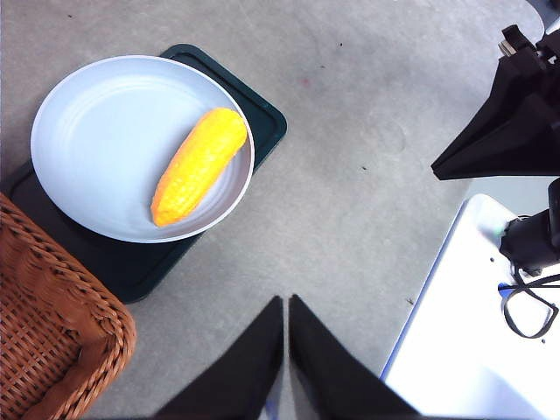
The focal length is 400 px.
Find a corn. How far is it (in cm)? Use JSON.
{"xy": [197, 165], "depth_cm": 37.4}
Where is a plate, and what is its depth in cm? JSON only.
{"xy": [96, 131], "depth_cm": 40.0}
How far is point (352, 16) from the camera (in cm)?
57.5
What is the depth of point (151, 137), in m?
0.41
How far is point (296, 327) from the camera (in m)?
0.10
